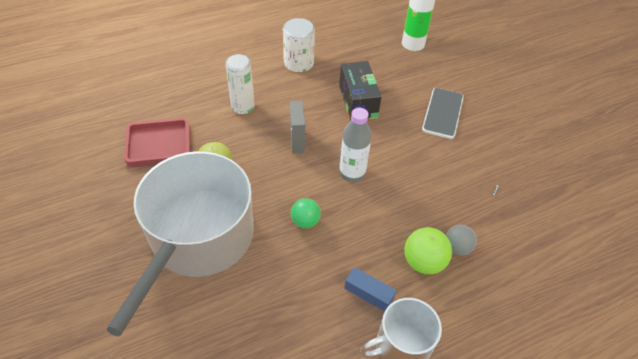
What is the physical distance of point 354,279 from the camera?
0.915 metres

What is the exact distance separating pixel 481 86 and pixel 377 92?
301 millimetres

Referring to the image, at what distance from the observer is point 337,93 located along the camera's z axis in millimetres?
1256

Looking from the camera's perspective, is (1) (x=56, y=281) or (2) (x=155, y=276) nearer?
(2) (x=155, y=276)

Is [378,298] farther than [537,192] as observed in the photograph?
No

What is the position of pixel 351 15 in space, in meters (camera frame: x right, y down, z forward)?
(0.090, -0.454, 1.456)

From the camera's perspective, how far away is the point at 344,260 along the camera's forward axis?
97.5cm

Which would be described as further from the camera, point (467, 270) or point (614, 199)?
point (614, 199)

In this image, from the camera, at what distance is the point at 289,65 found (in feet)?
4.217

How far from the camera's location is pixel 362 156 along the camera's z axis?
1030 mm

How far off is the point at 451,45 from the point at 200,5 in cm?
69.6

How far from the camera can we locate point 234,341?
0.872 meters

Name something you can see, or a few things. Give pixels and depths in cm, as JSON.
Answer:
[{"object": "can", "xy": [240, 84], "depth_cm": 112.7}, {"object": "ball", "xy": [461, 239], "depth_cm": 94.9}, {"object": "phone", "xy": [443, 113], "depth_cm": 121.3}]

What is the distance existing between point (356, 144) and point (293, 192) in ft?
0.555

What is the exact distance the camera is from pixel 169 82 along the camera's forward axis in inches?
49.63

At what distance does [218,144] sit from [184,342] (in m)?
0.391

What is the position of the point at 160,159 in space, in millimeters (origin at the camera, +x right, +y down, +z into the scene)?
(-328, -41, 1091)

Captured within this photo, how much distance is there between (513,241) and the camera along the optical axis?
101.3cm
